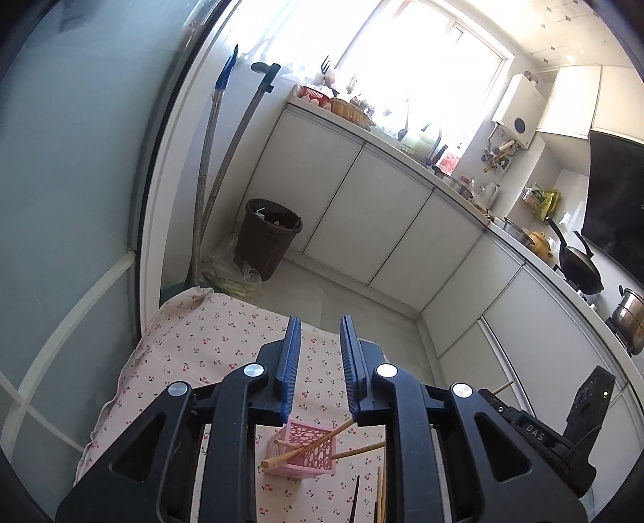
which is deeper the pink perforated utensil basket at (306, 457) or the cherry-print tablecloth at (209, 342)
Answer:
The cherry-print tablecloth
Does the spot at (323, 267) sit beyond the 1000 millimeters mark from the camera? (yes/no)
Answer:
Yes
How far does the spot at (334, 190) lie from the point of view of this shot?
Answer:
1128 millimeters
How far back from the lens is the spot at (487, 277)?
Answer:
1016 millimeters
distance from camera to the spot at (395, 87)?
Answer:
1379 millimeters
